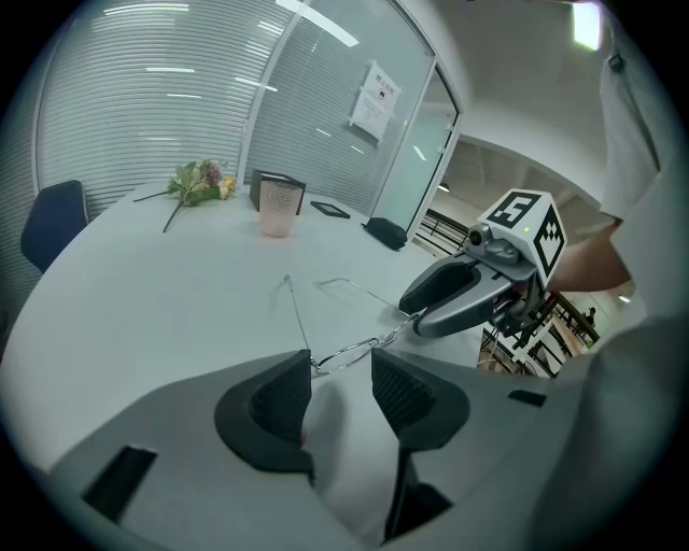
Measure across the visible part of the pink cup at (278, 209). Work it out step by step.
Actual size ≈ 6.7 cm
Edge pixels: (260, 208), (297, 210)
Size in the image = √((297 − 260)² + (210 − 208)²) = 37 px
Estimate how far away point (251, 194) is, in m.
0.473
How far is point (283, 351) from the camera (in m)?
0.130
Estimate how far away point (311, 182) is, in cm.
89.0
